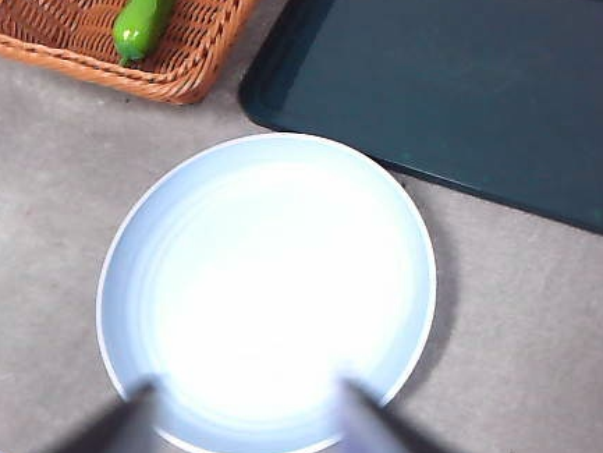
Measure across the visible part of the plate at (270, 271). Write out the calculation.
True span ≈ 16.9 cm
Edge pixels: (155, 184), (347, 376)
Span in pixels = sqrt((347 - 155)^2 + (376 - 184)^2) = 272 px
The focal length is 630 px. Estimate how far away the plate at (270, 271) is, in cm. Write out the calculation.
Distance = focal length * true span / span in pixels = 630 * 16.9 / 272 = 39.1 cm
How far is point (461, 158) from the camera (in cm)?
37.4
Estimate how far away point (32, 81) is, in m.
0.49
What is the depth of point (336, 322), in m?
0.36
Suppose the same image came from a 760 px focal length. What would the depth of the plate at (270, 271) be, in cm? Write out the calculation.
Distance = focal length * true span / span in pixels = 760 * 16.9 / 272 = 47.2 cm
